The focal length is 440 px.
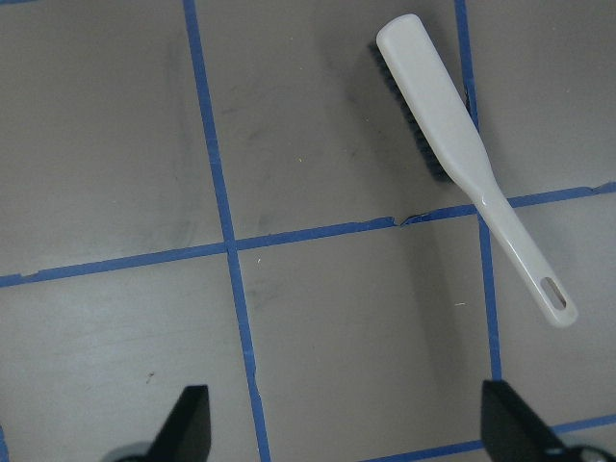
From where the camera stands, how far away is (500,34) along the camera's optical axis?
40.0cm

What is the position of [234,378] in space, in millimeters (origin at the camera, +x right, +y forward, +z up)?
(-76, 425, -144)

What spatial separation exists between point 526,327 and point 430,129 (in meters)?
0.227

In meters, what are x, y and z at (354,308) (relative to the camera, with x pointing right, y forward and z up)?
(0.039, 0.424, -0.077)

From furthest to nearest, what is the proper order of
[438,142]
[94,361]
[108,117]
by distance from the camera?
[94,361]
[108,117]
[438,142]

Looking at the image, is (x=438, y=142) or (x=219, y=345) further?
(x=219, y=345)

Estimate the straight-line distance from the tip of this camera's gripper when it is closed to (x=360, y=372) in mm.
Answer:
287

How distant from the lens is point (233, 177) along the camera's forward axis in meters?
0.401

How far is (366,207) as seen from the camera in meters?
0.412

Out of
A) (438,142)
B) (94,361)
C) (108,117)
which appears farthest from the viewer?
(94,361)

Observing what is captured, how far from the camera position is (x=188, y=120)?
0.392 m

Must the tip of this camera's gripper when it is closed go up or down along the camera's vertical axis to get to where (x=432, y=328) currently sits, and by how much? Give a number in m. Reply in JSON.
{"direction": "down", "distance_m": 0.038}

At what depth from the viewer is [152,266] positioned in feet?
1.334

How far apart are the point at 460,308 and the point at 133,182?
1.073ft

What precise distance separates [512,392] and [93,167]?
14.80 inches

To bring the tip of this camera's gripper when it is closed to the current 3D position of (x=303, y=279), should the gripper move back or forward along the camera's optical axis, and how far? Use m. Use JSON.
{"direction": "forward", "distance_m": 0.258}

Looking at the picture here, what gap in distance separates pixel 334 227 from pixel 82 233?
227 millimetres

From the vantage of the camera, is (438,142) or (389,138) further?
(389,138)

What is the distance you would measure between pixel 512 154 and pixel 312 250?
0.207 m

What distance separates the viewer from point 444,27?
396 millimetres

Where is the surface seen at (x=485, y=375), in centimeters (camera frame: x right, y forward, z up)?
(17.1, 44.2, -14.7)

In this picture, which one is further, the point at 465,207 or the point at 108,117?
the point at 465,207

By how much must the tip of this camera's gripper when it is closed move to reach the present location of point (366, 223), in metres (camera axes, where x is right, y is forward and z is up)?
(0.038, 0.255, 0.064)

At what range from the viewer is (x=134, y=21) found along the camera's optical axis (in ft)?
1.242

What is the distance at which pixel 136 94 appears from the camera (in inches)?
15.22

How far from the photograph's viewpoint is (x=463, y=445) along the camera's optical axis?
450 millimetres

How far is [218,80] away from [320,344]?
26.0 cm
